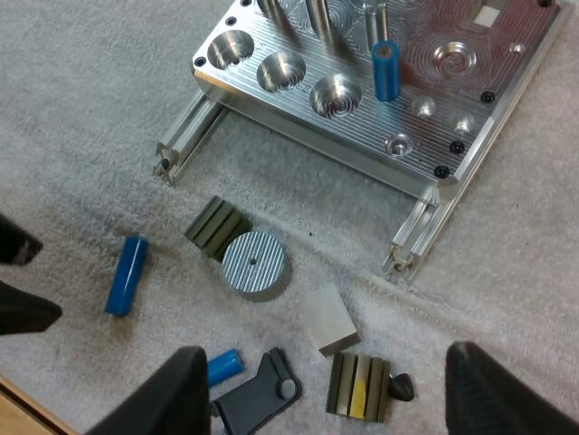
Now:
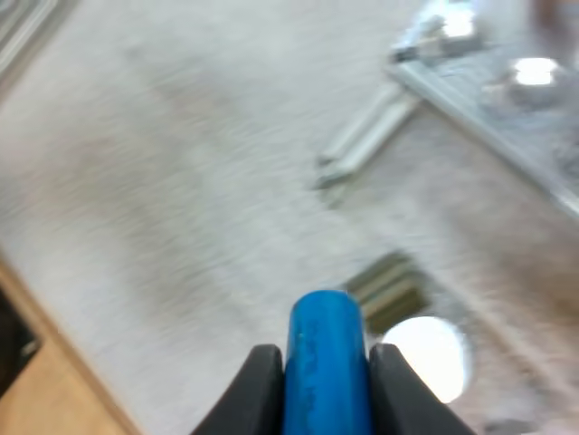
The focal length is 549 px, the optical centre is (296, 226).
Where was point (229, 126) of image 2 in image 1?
[84, 144]
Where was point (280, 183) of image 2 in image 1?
[129, 177]
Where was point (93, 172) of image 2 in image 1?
out of view
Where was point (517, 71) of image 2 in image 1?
[274, 62]
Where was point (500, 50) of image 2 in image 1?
[262, 52]
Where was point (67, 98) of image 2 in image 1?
out of view
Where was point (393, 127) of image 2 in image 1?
[207, 120]
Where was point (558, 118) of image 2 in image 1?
[302, 84]
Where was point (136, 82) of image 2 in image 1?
[3, 127]
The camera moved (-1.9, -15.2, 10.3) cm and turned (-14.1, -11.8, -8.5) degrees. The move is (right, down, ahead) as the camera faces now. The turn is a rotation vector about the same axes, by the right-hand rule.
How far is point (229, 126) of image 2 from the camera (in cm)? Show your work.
Match in image 1: (84, 144)
Lens distortion: small
Without the rotation = (84, 144) rotated by (14.1, 11.8, 8.5) degrees = (220, -17)
Parallax in y = -17 - 126 = -143 px
Pixels from centre = -17 - 226 = -243 px
Depth = (focal length × move down - pixels from centre × move ahead) / parallax = (549 × (-15.2) - (-243) × 10.3) / (-143) = (-8344.8 - (-2502.9)) / (-143) = -5841.9 / (-143) = 40.9 cm
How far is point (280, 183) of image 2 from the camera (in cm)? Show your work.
Match in image 1: (129, 177)
Lens distortion: small
Without the rotation = (129, 177) rotated by (14.1, 11.8, 8.5) degrees = (260, 23)
Parallax in y = 23 - 183 = -160 px
Pixels from centre = 23 - 226 = -203 px
Depth = (focal length × move down - pixels from centre × move ahead) / parallax = (549 × (-15.2) - (-203) × 10.3) / (-160) = (-8344.8 - (-2090.9)) / (-160) = -6253.9 / (-160) = 39.1 cm
